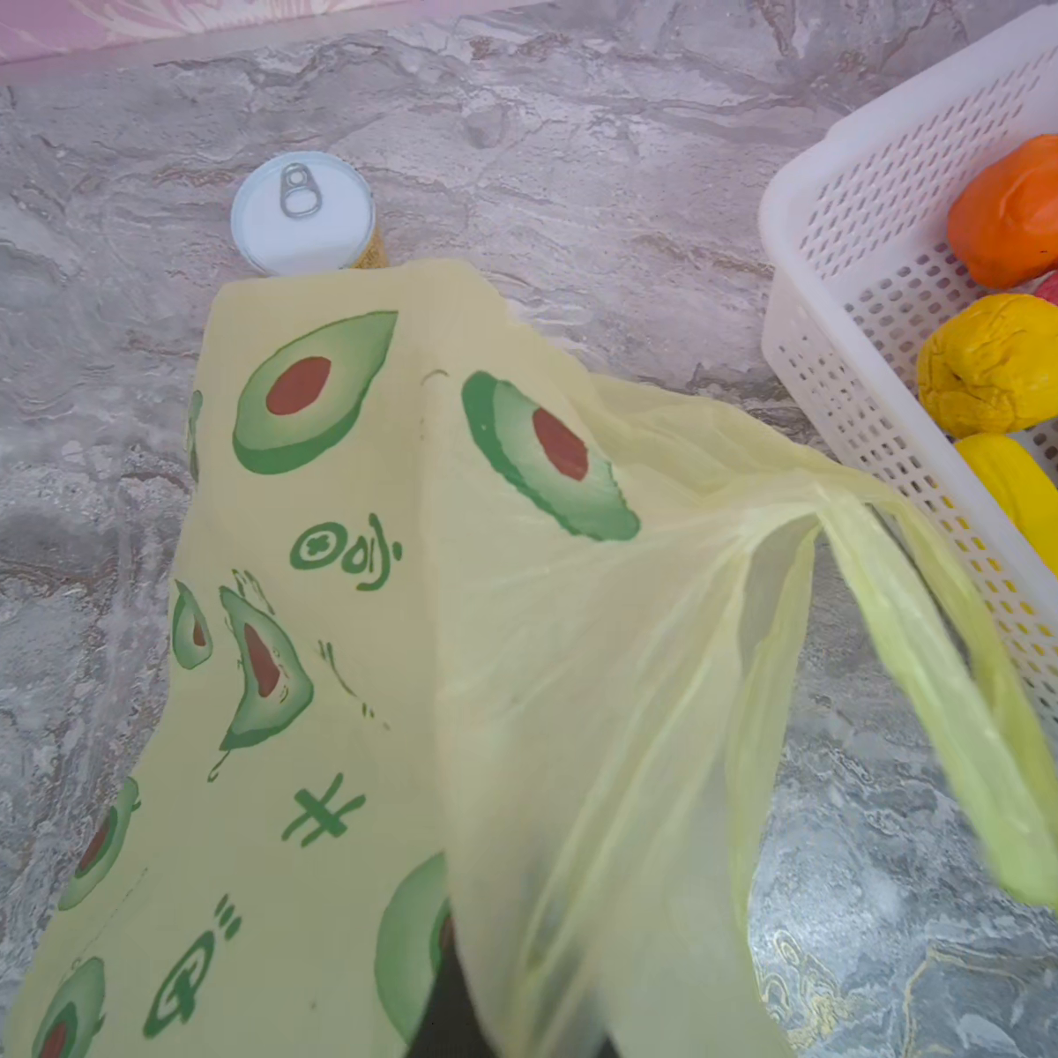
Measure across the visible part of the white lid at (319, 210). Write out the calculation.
Actual size ≈ 7.5 cm
Edge pixels: (231, 222), (373, 203)
Size in the image = √((373 - 231)² + (222 - 203)²) = 143 px
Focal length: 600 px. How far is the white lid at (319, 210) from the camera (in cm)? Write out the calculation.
Distance = focal length × actual size / size in the image = 600 × 7.5 / 143 = 31.5 cm
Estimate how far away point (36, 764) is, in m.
0.31
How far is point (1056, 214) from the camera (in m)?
0.32
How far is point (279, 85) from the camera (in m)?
0.41
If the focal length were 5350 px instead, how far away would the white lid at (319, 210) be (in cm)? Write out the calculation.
Distance = focal length × actual size / size in the image = 5350 × 7.5 / 143 = 280.6 cm
